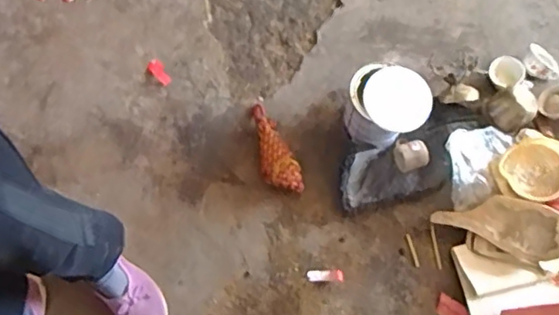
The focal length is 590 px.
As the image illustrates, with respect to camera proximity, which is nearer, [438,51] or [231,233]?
[231,233]

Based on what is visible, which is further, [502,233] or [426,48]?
[426,48]

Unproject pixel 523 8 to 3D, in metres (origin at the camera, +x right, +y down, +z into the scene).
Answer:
(0.566, -0.343, 1.349)

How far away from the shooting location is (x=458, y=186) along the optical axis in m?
1.132

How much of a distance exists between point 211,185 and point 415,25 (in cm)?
60.0

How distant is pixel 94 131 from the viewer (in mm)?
1258

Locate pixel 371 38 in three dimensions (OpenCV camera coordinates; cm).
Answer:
(21.2, -27.2, 134.9)

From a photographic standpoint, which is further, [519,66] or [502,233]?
[519,66]

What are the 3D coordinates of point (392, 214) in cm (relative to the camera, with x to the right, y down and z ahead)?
(23.3, 11.8, 120.1)

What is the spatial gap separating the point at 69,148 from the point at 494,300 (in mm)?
904

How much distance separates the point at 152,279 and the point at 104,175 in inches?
9.29

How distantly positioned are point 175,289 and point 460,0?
3.010ft

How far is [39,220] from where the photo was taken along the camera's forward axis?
0.481 m

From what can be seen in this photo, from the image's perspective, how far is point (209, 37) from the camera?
52.19 inches

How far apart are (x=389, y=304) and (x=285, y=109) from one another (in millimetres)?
465

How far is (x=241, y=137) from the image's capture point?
1262 millimetres

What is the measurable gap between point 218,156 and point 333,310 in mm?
392

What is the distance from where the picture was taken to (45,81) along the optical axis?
1.289m

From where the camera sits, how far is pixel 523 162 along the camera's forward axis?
113.2cm

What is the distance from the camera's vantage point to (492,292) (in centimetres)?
111.5

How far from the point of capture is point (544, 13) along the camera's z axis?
136.9cm
